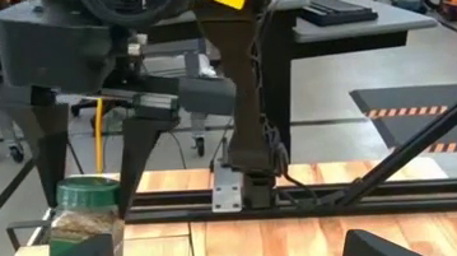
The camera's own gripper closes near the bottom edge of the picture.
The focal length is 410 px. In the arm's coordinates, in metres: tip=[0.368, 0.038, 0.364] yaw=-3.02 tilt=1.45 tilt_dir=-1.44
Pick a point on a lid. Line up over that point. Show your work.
Lid: at (84, 191)
Going straight down, the gripper lands: below the image
Offset right in the image ≈ -0.089 m
Offset up in the image ≈ 0.146 m
Image right, in the arm's axes = (cos(yaw), sin(yaw)) = (cos(-3.02), sin(-3.02)) = (-0.993, -0.121)
Image up, in the arm's axes = (-sin(yaw), cos(yaw)) = (0.121, -0.993)
Move = offset right × image right + offset up × image up = -0.089 × (-0.993, -0.121) + 0.146 × (0.121, -0.993) = (0.106, -0.134) m
New position = tip + move = (0.368, 0.038) + (0.106, -0.134) = (0.474, -0.096) m
Distance to move = √(0.106² + (-0.134)²) = 0.171 m
Already lined up (within 0.02 m)? 0.171 ≥ 0.02, so no
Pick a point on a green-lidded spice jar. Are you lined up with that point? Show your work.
Green-lidded spice jar: at (87, 218)
Going straight down, the gripper lands: below the image
Offset right in the image ≈ -0.090 m
Offset up in the image ≈ 0.140 m
Image right, in the arm's axes = (cos(yaw), sin(yaw)) = (cos(-3.02), sin(-3.02)) = (-0.993, -0.121)
Image up, in the arm's axes = (-sin(yaw), cos(yaw)) = (0.121, -0.993)
Move = offset right × image right + offset up × image up = -0.090 × (-0.993, -0.121) + 0.140 × (0.121, -0.993) = (0.106, -0.128) m
New position = tip + move = (0.368, 0.038) + (0.106, -0.128) = (0.474, -0.090) m
Distance to move = √(0.106² + (-0.128)²) = 0.166 m
Lined up (within 0.02 m)? 0.166 ≥ 0.02, so no
